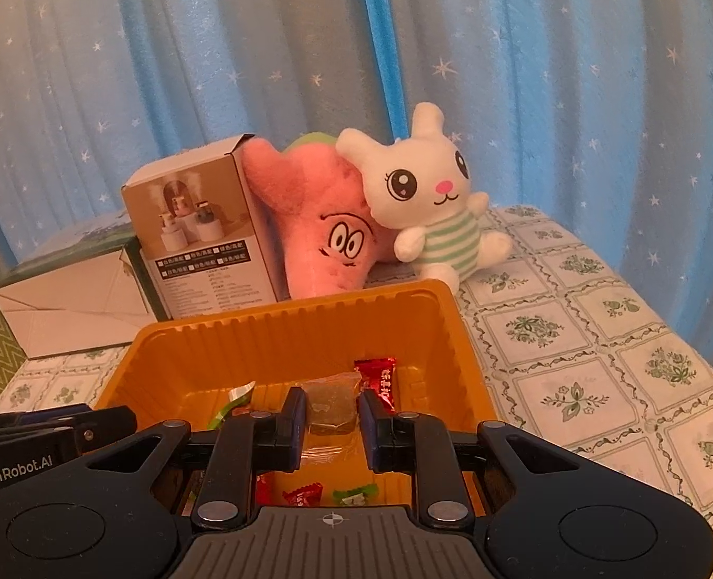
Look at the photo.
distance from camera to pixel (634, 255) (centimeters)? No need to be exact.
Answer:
62 cm.
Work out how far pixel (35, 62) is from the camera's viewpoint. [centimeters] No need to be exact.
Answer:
56 cm.
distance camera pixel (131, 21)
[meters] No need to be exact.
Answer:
0.54 m.
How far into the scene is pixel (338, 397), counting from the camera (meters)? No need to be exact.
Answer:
0.13 m.
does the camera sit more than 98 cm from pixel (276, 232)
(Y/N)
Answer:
N.
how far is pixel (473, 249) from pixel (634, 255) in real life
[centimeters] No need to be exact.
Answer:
48 cm.
